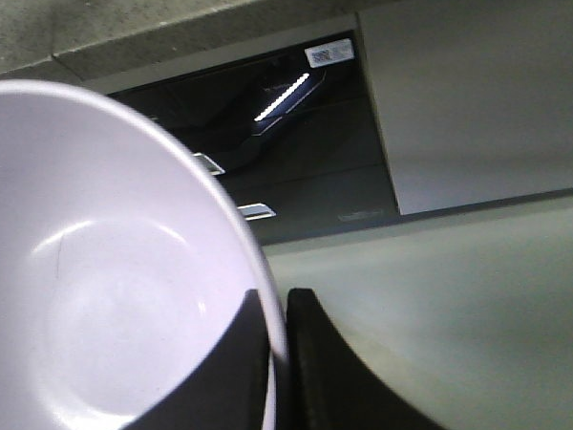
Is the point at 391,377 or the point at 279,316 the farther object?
the point at 391,377

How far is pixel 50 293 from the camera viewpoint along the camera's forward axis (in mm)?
160

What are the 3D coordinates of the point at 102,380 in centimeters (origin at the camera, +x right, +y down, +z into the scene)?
(-6.0, 5.4, 15.7)

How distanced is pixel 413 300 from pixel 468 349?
0.155 metres

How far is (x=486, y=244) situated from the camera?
111.7cm

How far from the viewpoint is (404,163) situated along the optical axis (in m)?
0.748

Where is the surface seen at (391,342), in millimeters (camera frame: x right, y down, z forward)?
(242, 296, 1111)

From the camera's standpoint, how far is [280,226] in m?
0.980

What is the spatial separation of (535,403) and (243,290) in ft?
2.448

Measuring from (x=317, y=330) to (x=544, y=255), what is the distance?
1.115 meters

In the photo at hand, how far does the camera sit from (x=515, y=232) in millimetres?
1096

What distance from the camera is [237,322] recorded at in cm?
9.7

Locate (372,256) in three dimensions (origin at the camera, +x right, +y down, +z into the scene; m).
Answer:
(0.207, 0.100, 1.139)

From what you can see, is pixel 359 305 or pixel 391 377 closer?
pixel 391 377

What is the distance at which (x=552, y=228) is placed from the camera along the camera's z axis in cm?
110.1

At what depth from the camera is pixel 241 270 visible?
0.430 feet

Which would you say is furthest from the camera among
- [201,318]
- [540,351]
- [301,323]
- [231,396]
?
[540,351]

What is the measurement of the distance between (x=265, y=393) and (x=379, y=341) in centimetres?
109.5

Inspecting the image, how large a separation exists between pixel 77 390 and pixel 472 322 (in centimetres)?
106.0

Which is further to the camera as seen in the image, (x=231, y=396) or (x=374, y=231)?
(x=374, y=231)

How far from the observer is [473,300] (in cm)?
110.1

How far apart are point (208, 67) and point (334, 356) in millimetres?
399

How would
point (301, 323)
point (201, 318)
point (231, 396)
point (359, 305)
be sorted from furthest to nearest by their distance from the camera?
point (359, 305), point (201, 318), point (301, 323), point (231, 396)
